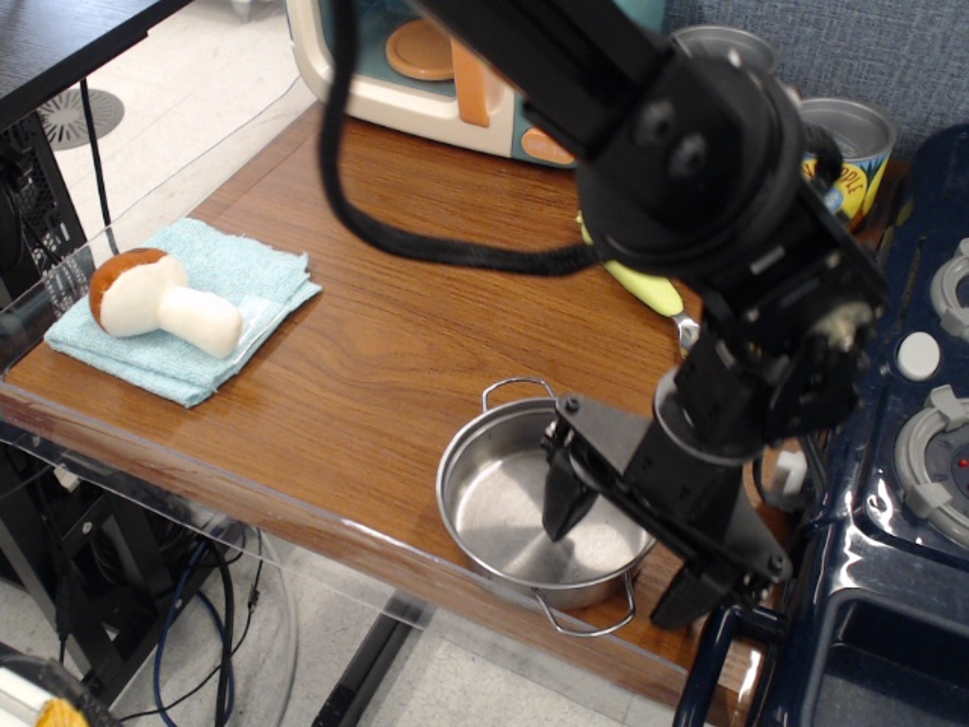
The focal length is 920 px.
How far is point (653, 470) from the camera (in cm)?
31.9
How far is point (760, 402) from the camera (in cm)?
27.2
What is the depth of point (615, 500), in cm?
35.5
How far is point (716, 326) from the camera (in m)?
0.275
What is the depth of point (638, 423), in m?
0.348
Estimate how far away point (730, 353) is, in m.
0.269
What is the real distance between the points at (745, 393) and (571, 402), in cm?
9.3
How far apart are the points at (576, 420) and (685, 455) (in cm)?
6.1
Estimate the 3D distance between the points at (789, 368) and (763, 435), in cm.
3.7
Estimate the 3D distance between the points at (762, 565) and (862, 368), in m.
0.082
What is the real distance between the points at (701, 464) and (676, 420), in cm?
1.6
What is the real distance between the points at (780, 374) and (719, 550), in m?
0.096
